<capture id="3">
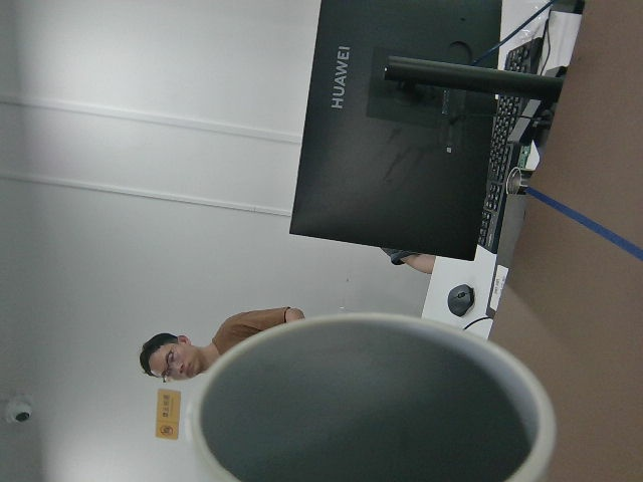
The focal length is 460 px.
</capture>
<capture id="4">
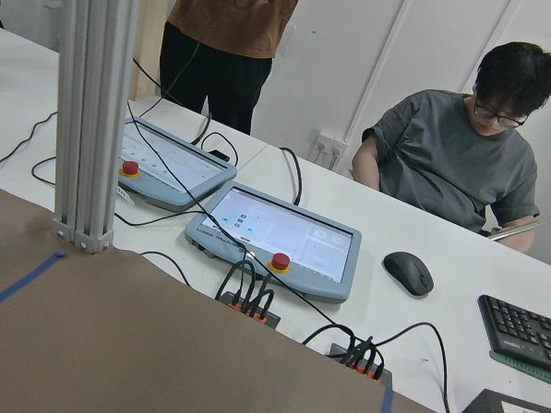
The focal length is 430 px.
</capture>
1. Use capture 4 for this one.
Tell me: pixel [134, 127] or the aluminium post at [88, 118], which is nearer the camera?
the aluminium post at [88, 118]
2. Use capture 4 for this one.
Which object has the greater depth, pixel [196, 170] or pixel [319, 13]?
pixel [319, 13]
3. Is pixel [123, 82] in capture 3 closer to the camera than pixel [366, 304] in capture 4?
nope
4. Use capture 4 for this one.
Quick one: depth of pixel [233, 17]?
1.33 metres
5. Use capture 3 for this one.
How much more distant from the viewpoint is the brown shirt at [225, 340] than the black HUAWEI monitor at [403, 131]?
1.27 metres
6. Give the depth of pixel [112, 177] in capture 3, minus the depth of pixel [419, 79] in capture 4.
0.51 metres
